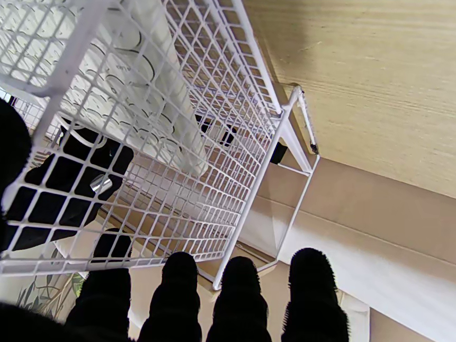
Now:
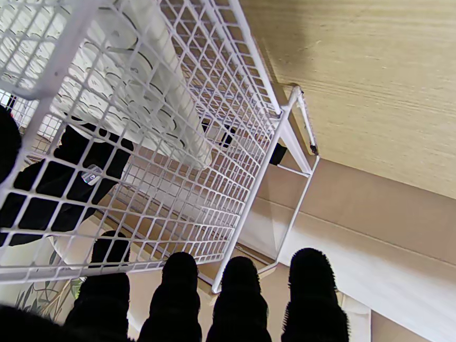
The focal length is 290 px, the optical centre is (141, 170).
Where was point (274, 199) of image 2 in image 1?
[275, 198]
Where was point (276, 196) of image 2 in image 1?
[276, 195]
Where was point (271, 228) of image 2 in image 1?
[271, 227]
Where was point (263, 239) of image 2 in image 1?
[263, 237]
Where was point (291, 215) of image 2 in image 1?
[291, 213]
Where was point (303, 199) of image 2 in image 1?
[303, 198]
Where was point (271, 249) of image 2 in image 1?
[271, 247]
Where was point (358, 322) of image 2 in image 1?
[357, 319]
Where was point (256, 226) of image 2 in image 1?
[256, 224]
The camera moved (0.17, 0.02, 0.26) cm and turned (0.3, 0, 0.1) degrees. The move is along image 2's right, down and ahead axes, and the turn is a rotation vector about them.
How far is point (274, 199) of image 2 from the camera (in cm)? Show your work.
Same point in image 1: (275, 198)
Lens distortion: small
Corrected for the turn = (275, 198) rotated by (-0.3, 0, -0.1) degrees = (275, 199)
Shift in x = 275 − 274 = 1 px, too small to triangulate
Depth ≈ 43.6 cm
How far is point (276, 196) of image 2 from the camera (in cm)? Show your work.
Same point in image 1: (276, 195)
Lens distortion: small
Corrected for the turn = (276, 195) rotated by (-0.3, 0, -0.1) degrees = (276, 196)
Shift in x = 276 − 276 = 0 px, too small to triangulate
Depth ≈ 43.6 cm
